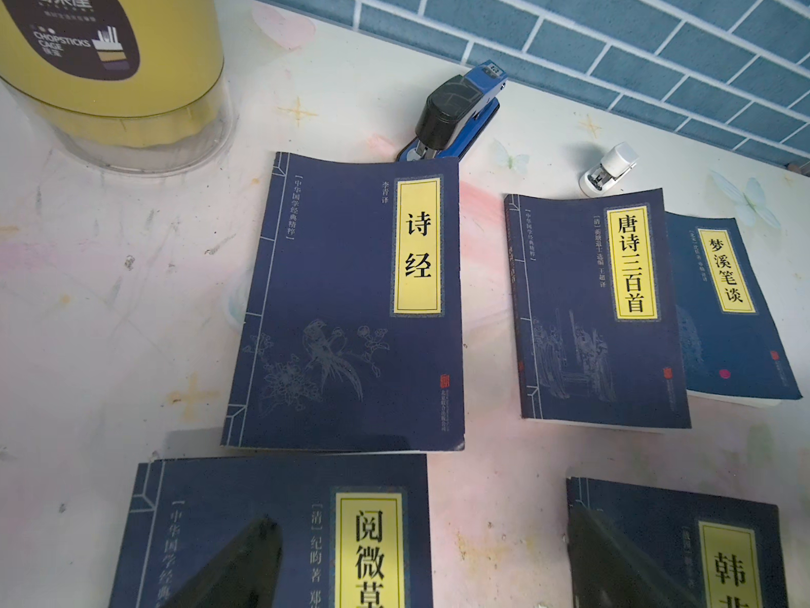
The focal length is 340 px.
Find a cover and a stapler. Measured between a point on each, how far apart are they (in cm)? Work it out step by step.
Cover: at (347, 378), depth ≈ 19.8 cm
Stapler: at (460, 105), depth ≈ 24.0 cm
Gap in the image plane ≈ 18.4 cm
Depth gap = 24.0 - 19.8 = 4.2 cm
Total distance = √(gap in the image plane² + depth gap²) = √(18.4² + 4.2²) = 18.9 cm
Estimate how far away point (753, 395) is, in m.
0.284
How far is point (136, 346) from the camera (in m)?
0.183
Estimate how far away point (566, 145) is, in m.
0.361
